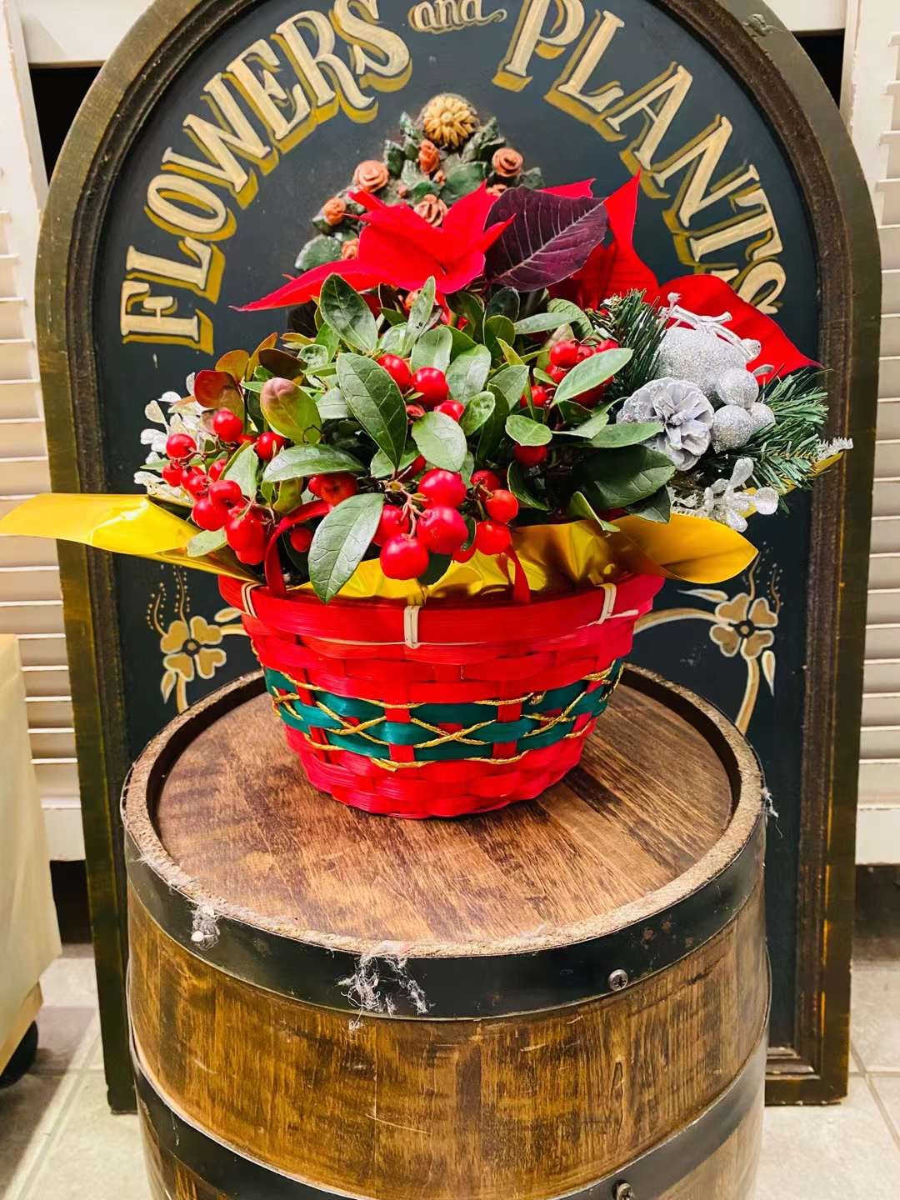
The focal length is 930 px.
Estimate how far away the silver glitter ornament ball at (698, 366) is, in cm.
68.6
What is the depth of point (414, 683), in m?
0.729
